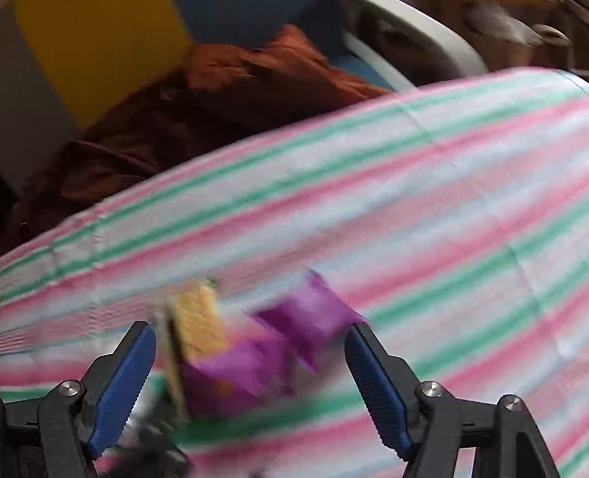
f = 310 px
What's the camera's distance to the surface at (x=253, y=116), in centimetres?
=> 35.2cm
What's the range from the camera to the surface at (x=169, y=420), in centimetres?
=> 17.0cm
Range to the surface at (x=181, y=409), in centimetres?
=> 17.3cm
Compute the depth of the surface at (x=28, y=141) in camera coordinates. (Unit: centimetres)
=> 62.4cm
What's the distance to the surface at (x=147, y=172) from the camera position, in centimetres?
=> 50.9cm
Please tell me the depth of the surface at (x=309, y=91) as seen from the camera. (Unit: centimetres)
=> 30.6cm
